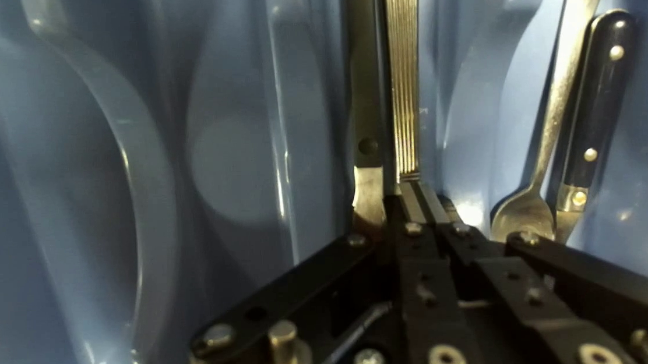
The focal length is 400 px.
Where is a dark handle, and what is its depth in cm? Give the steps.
Location: (609, 50)
Endpoints: (585, 187), (616, 10)
Size in pixels = √((616 - 585)² + (187 - 10)²) = 180 px
True size ≈ 7.0 cm
Distance = focal length × true size / size in pixels = 400 × 7.0 / 180 = 15.6 cm
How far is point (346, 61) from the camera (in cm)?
15.7
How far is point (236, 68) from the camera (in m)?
0.160
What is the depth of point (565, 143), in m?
0.172
